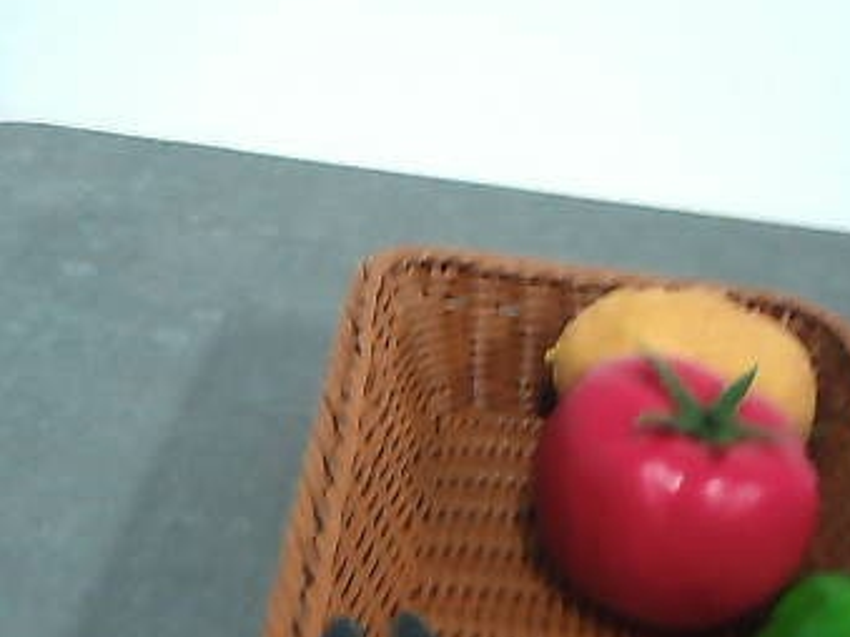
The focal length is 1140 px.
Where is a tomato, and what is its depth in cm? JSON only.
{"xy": [678, 500], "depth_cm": 31.8}
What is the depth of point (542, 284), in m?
0.461
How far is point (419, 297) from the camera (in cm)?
45.7
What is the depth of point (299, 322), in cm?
54.3
